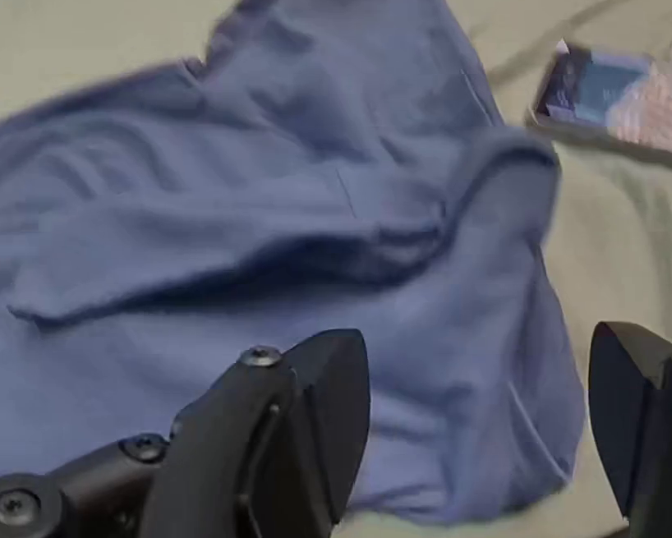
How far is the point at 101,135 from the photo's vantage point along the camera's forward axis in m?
0.31

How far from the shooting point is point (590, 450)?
0.518 feet

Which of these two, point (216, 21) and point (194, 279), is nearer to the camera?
point (194, 279)

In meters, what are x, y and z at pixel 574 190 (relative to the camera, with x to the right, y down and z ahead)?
(0.113, -0.034, 0.200)

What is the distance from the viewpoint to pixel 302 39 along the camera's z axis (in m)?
0.28

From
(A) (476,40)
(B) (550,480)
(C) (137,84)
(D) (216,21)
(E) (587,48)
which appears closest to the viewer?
(B) (550,480)

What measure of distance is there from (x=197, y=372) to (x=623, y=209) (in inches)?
8.17

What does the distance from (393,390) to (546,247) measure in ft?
0.30

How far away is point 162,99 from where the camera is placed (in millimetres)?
297

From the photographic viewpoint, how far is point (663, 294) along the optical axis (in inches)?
6.53

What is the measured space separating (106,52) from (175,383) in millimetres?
331

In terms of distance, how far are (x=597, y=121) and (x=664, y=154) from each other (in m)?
0.04

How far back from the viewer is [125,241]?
0.786 feet

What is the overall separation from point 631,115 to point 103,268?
0.962 ft

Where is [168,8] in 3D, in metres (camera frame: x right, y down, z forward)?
(-0.178, -0.229, 0.394)

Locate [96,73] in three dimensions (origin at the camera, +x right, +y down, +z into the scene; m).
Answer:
(-0.225, -0.151, 0.371)

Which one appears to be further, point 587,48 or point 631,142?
point 587,48

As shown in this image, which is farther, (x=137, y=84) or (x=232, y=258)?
(x=137, y=84)

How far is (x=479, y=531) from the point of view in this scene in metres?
0.16

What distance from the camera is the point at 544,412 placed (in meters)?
0.16

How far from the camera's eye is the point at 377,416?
7.28 inches

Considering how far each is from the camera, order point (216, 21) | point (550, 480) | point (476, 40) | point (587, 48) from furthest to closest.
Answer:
point (216, 21) > point (476, 40) > point (587, 48) > point (550, 480)

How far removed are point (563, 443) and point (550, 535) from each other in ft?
0.12
